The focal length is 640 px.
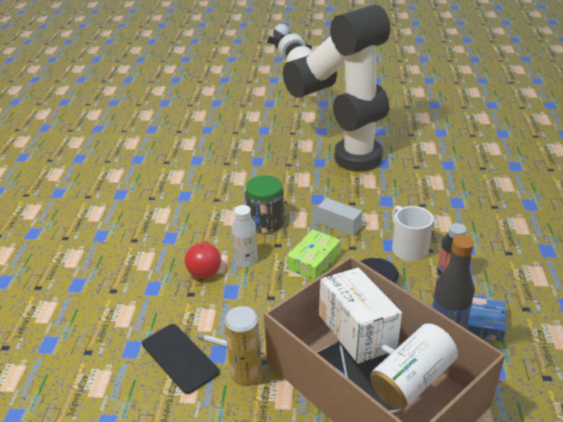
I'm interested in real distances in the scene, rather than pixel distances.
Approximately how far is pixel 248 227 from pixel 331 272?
8.46 inches

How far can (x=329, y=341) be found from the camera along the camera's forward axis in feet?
3.651

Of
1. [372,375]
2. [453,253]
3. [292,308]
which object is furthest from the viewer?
[292,308]

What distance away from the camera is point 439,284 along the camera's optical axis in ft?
3.322

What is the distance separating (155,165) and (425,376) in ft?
3.039

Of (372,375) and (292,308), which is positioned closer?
(372,375)

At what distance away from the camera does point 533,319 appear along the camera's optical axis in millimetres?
1147

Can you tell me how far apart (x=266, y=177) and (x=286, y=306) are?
0.386 meters

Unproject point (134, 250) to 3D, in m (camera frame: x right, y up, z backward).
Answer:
(-0.307, -0.083, -1.325)

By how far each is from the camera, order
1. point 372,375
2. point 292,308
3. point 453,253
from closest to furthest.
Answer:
1. point 372,375
2. point 453,253
3. point 292,308

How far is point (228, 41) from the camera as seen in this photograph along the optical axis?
7.251 feet

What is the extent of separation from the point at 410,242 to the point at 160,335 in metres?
0.506

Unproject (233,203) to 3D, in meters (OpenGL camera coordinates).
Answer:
(-0.109, 0.018, -1.450)

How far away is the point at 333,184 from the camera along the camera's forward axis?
1.498 m

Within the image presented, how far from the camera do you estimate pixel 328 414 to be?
0.989 m

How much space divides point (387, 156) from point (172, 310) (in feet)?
2.278

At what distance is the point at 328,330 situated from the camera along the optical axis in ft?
3.717

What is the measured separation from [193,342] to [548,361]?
1.950ft

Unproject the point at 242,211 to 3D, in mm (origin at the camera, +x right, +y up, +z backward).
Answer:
(-74, -1, -1216)

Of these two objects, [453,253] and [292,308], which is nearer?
[453,253]

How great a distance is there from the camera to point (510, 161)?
155.5 centimetres

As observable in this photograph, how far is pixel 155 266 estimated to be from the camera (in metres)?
1.283
